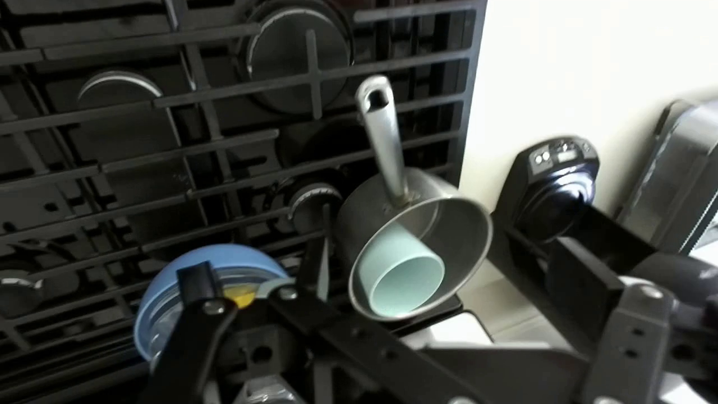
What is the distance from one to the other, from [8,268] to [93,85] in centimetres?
23.4

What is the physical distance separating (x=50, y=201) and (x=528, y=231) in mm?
642

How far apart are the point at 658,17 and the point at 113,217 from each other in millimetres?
746

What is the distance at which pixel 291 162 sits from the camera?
1.566ft

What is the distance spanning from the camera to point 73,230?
42.2 cm

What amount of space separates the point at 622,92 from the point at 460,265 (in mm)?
386

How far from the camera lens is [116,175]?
1.331 feet

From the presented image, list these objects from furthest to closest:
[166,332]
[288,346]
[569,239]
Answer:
1. [166,332]
2. [569,239]
3. [288,346]

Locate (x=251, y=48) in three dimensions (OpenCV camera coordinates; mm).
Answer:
(-103, -145, 383)

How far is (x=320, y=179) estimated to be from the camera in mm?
508

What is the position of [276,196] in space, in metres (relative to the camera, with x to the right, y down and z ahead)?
(-0.102, -0.009, 0.496)

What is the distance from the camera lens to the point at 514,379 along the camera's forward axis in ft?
0.281

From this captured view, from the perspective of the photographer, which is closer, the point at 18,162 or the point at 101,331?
the point at 18,162

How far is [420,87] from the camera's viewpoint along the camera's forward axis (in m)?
0.497

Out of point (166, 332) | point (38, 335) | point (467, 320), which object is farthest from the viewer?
point (467, 320)

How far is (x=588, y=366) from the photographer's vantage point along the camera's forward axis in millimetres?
85

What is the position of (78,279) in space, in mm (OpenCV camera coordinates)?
(-315, 84, 458)

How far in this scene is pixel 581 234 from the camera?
698 millimetres

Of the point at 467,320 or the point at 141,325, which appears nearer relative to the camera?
the point at 141,325

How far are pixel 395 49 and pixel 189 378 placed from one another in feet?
1.409

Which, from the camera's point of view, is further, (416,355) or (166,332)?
(166,332)

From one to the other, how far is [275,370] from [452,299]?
59.6 centimetres

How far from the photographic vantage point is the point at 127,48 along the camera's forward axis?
0.332m
